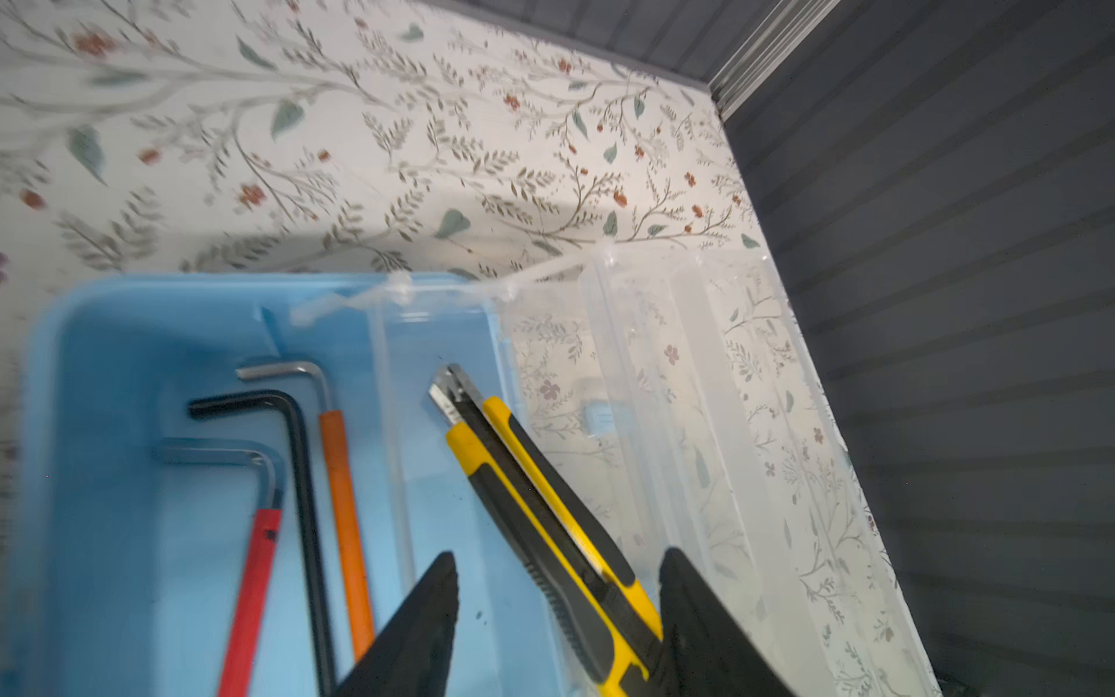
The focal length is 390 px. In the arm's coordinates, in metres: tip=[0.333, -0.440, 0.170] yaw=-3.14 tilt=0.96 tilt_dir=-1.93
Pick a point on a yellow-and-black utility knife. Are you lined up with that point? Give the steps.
Yellow-and-black utility knife: pixel (567, 550)
Where the gripper would land if it went straight down: (431, 549)
Gap right in the picture ≈ 0.038 m
Gap up in the picture ≈ 0.002 m
Picture right, in the arm's axes = (cos(yaw), sin(yaw)) = (cos(-3.14), sin(-3.14)) = (-1.000, -0.002)
Picture up, in the arm's axes = (-sin(yaw), cos(yaw)) = (0.002, -1.000)
Move = gap right * picture right + gap up * picture up = 0.038 * (-1.000, -0.002) + 0.002 * (0.002, -1.000) = (-0.038, -0.002) m
Target = tip + move = (0.333, -0.440) + (-0.038, -0.002) = (0.295, -0.442) m
Distance to move = sqrt((-0.038)^2 + (-0.002)^2) = 0.038 m
Lined up (within 0.02 m)? 0.038 >= 0.02, so no
